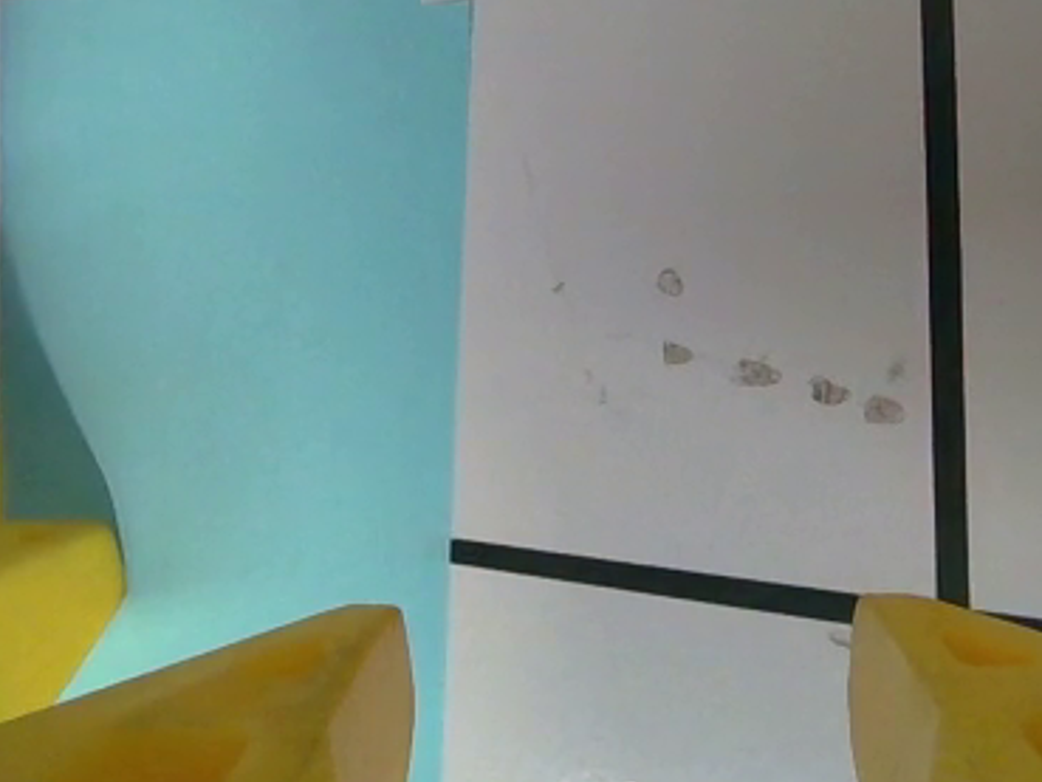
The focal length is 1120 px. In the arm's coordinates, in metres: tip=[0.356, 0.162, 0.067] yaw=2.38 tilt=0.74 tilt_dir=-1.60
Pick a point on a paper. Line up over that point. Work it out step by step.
Paper: pixel (235, 159)
Going straight down, the gripper lands at: (850, 542)
Error right in the picture ≈ -0.110 m
Error up in the picture ≈ 0.058 m
Picture right, in the arm's axes = (cos(yaw), sin(yaw)) = (cos(2.38), sin(2.38)) = (-0.724, 0.690)
Picture up, in the arm's axes = (-sin(yaw), cos(yaw)) = (-0.690, -0.724)
Move = error right * picture right + error up * picture up = -0.110 * (-0.724, 0.690) + 0.058 * (-0.690, -0.724) = (0.040, -0.118) m
Goal = tip + move = (0.356, 0.162) + (0.040, -0.118) = (0.396, 0.044) m
Distance to move = sqrt(0.040^2 + (-0.118)^2) = 0.125 m
Already lined up (within 0.02 m)? 0.125 >= 0.02, so no
